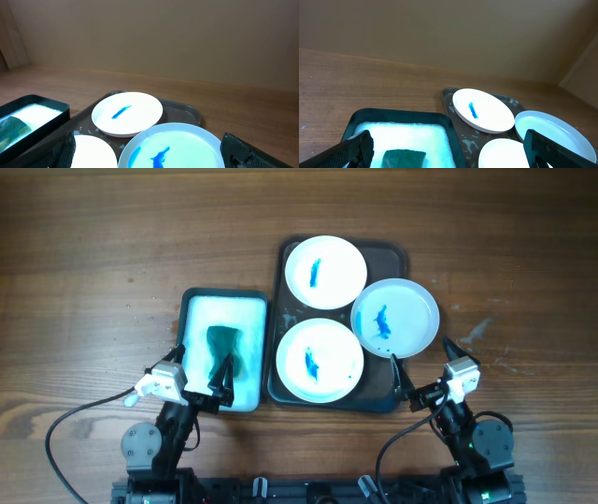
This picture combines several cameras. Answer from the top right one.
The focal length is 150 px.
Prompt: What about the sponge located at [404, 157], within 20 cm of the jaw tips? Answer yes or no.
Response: yes

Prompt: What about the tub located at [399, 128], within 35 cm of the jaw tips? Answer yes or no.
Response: yes

